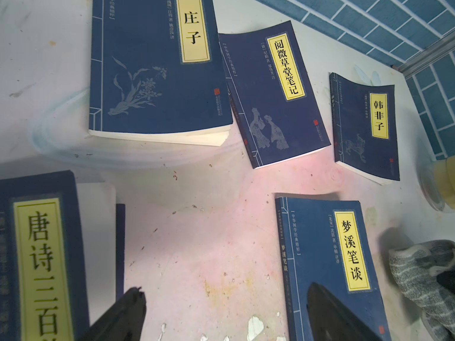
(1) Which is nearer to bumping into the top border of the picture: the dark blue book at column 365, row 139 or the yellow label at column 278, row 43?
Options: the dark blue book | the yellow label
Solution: the yellow label
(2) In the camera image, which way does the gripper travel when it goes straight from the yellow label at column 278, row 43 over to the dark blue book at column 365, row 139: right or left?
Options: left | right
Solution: right
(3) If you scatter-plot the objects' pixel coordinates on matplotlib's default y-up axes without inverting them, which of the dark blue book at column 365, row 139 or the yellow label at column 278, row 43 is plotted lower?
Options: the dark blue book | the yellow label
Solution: the yellow label
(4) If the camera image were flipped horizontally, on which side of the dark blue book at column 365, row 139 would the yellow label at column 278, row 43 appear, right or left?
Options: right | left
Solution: right
